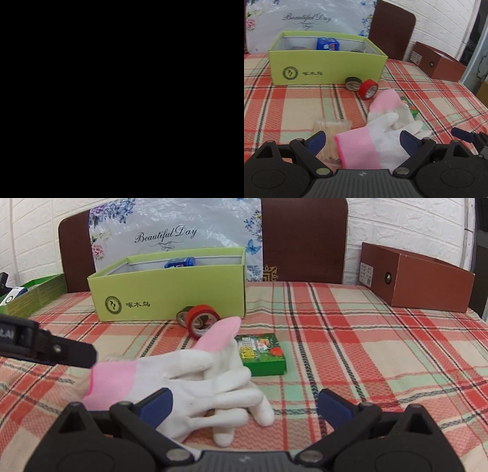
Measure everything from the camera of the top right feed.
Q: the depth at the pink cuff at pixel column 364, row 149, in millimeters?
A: I'd estimate 184 mm.
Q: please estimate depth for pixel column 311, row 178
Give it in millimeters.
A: That's 53 mm.
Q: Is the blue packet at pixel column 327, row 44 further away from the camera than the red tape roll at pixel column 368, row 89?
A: yes
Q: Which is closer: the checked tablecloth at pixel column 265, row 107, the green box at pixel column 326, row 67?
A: The checked tablecloth is the nearer one.
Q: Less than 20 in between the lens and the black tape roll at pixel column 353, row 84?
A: yes
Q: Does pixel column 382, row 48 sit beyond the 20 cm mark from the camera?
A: yes
